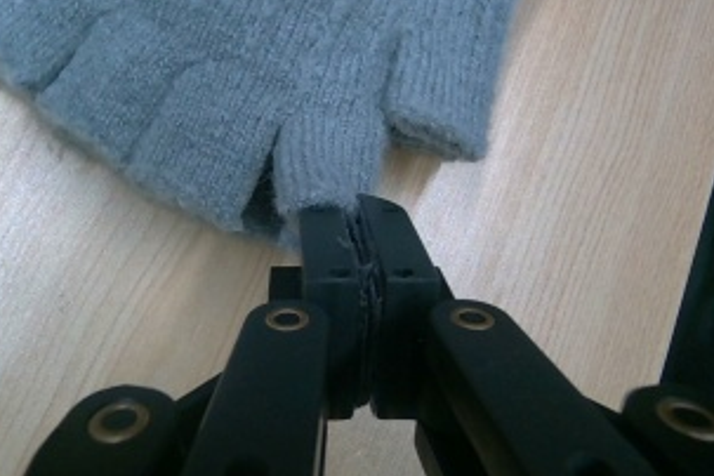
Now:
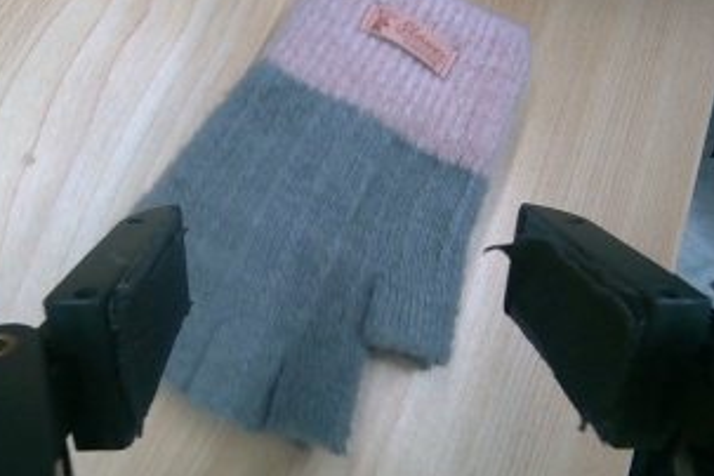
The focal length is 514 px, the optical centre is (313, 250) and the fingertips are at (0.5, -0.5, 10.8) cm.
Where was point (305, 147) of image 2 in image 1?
out of view
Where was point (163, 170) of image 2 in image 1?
out of view
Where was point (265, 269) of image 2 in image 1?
out of view
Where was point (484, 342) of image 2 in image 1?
[514, 140]
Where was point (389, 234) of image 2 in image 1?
out of view
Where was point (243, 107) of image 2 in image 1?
out of view
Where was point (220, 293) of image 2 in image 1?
[185, 21]
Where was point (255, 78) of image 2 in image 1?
out of view
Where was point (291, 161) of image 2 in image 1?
out of view
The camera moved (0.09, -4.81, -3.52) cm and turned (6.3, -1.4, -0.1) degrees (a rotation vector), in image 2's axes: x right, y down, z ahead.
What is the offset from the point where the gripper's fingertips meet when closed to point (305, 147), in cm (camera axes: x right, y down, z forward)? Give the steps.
Match in image 1: out of view, so can't triangulate
Depth ≈ 18.0 cm
Right of the camera = (x - centre x) × depth / focal length = (305 - 313) × 18.0 / 514 = -0.3 cm
Down from the camera = (y - centre y) × depth / focal length = (147 - 250) × 18.0 / 514 = -3.6 cm
Offset = (right, down, depth) - fingertips = (-0.3, -3.6, 18.0) - (0.5, -0.5, 10.8) = (-0.8, -3.1, 7.2) cm
Between the fingers? no
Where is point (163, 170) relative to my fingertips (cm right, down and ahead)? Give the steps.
Match in image 1: out of view, so can't triangulate
Depth ≈ 18.0 cm
Right of the camera = (x - centre x) × depth / focal length = (163 - 313) × 18.0 / 514 = -5.3 cm
Down from the camera = (y - centre y) × depth / focal length = (170 - 250) × 18.0 / 514 = -2.8 cm
Offset = (right, down, depth) - fingertips = (-5.3, -2.8, 18.0) - (0.5, -0.5, 10.8) = (-5.8, -2.3, 7.2) cm
Between the fingers? no
